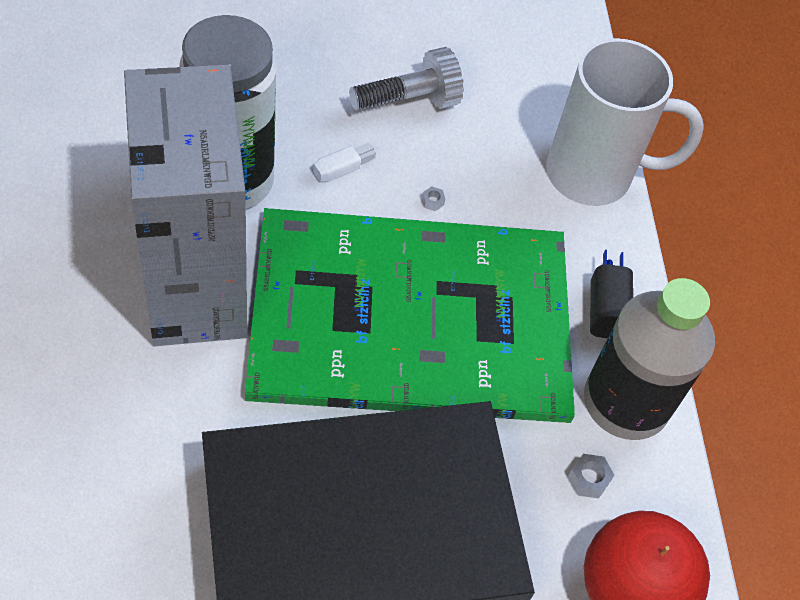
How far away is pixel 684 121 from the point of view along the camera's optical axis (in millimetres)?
2002

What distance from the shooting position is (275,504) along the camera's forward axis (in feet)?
2.414

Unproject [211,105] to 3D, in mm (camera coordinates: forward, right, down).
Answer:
(736, -117, -120)

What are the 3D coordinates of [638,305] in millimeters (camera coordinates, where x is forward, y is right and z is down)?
(773, 155, 4)

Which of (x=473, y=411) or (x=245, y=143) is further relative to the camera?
(x=245, y=143)

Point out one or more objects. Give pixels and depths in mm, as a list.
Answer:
- bottle (650, 360): 759 mm
- plug (342, 162): 928 mm

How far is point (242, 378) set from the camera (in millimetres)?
836

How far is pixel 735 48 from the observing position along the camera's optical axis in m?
2.106

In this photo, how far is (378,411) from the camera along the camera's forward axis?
83.4 centimetres

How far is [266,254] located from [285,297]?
40 millimetres

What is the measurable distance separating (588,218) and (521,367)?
0.159 m

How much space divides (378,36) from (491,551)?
1.592 feet

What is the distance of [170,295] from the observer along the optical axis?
2.587 ft

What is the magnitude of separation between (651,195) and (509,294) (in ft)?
3.577

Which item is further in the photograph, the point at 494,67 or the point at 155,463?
the point at 494,67

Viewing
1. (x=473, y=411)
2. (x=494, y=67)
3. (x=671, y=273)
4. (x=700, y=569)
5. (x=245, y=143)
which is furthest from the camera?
(x=671, y=273)

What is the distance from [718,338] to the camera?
1.779m

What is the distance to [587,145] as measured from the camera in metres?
0.895
